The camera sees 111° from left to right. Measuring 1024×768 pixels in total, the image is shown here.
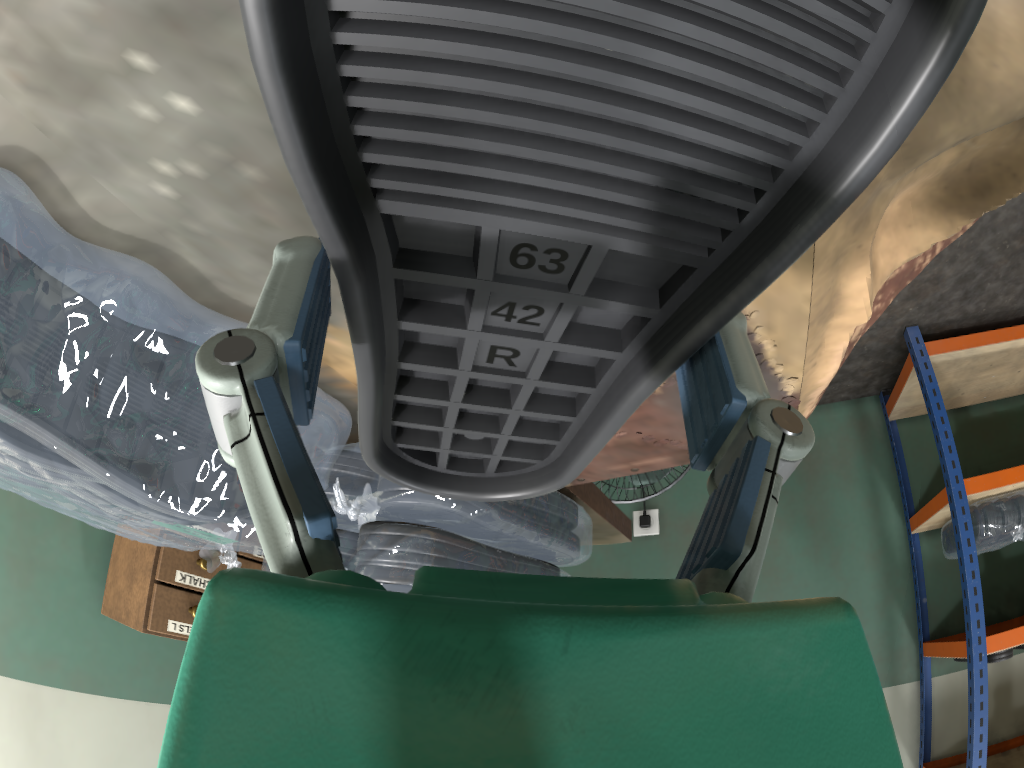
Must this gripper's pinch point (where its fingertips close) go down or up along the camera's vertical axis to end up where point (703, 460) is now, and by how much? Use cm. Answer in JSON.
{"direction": "down", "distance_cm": 3.3}

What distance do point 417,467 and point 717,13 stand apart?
0.616 ft

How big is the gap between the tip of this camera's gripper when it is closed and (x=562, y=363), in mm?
31

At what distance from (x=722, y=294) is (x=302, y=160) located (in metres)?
0.08

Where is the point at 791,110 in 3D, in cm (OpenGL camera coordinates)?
(4.7, 4.6, -7.2)

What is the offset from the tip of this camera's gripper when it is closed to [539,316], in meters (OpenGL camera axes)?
(0.006, 0.000, -0.001)

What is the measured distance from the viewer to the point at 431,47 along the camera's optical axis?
0.07m

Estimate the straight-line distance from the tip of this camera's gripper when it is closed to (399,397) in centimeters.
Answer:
5.5

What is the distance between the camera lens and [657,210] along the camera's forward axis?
0.307 ft

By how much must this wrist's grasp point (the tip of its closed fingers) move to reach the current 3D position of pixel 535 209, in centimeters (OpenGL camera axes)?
(0.4, 1.6, 3.1)

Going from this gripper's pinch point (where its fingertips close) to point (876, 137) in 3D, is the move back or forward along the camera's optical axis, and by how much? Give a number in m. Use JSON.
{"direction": "back", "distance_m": 0.063}

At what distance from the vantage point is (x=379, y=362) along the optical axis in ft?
0.44

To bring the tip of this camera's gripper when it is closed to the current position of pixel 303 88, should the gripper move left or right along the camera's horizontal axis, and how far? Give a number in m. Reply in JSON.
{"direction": "left", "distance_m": 0.033}

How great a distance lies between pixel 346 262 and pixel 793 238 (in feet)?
0.28

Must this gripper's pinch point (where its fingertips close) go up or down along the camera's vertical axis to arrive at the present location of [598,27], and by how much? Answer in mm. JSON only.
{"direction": "up", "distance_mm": 36}

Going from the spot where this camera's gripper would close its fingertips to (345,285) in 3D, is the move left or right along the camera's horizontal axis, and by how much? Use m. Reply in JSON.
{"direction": "left", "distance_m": 0.035}

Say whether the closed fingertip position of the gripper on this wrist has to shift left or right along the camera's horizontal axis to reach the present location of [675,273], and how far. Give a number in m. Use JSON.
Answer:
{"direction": "right", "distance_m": 0.036}

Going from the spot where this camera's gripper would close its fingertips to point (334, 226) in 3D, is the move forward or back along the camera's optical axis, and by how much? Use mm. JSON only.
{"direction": "back", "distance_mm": 38}

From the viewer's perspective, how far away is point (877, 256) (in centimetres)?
24.7

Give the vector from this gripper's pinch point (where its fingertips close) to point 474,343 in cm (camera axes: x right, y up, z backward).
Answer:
(-1.1, -0.6, -0.9)
